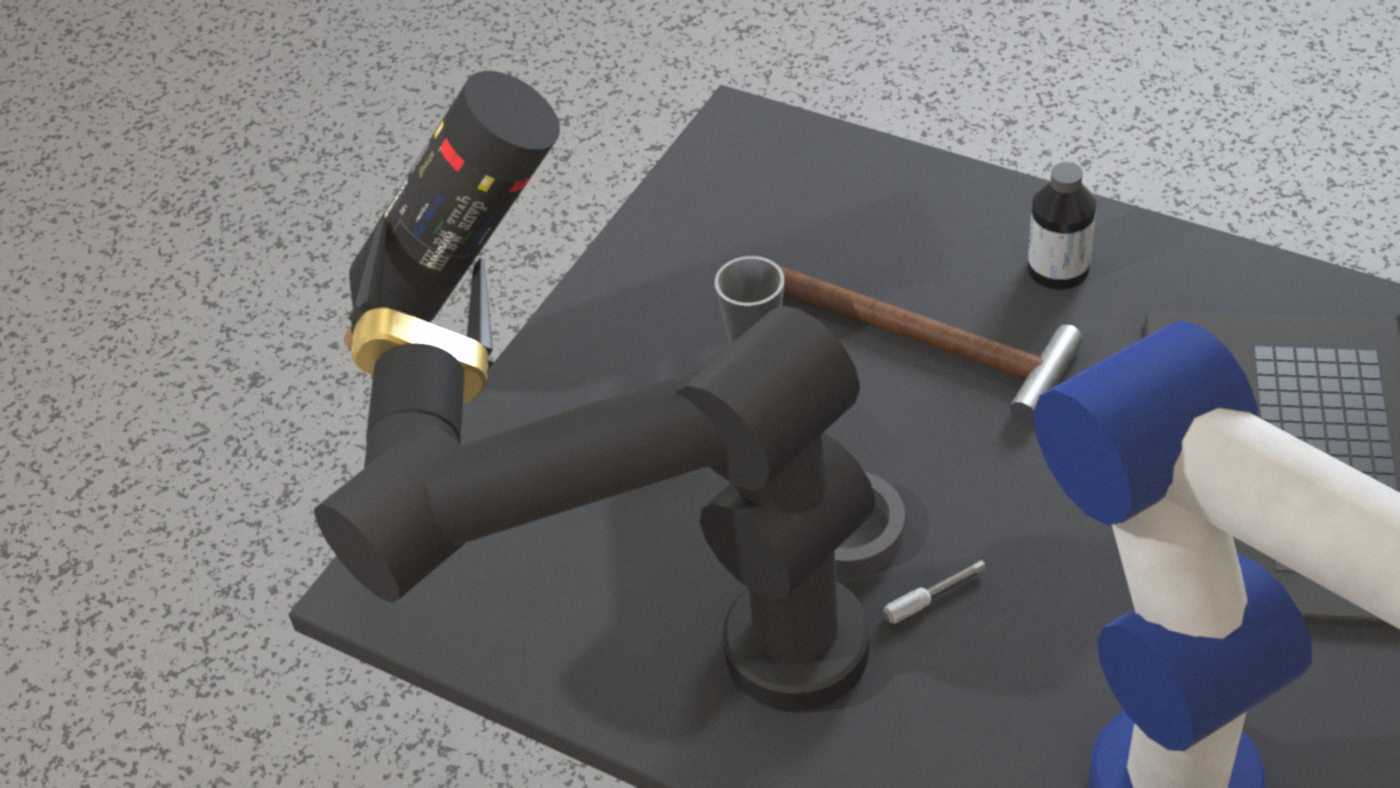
Prompt: what is distance of the cup at pixel (748,292) to the camera
Reply in plain English.
Response: About 6.1 ft.

Prompt: what is distance of the bottle at pixel (458,192) to the camera
Reply in plain English.
Response: About 5.2 ft.

Prompt: what is distance of pixel (1299,536) to the camera
Reply in plain English.
Response: About 4.0 ft.

